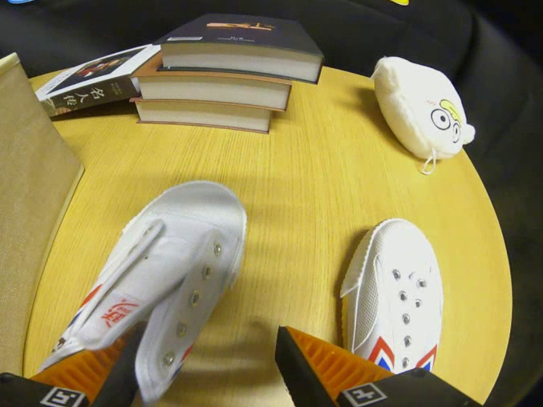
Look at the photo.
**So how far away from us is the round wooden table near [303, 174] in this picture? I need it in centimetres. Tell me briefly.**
The round wooden table near [303, 174] has a depth from the camera of 27.7 cm.

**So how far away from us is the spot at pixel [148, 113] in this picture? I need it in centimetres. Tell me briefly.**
The spot at pixel [148, 113] has a depth from the camera of 28.8 cm.

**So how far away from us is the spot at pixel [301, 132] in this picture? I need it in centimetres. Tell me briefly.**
The spot at pixel [301, 132] has a depth from the camera of 32.2 cm.

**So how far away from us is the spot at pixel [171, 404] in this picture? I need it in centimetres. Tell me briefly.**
The spot at pixel [171, 404] has a depth from the camera of 12.9 cm.

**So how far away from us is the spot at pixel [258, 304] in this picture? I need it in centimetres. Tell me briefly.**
The spot at pixel [258, 304] has a depth from the camera of 19.0 cm.

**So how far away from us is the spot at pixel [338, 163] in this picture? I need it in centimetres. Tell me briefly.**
The spot at pixel [338, 163] has a depth from the camera of 29.5 cm.

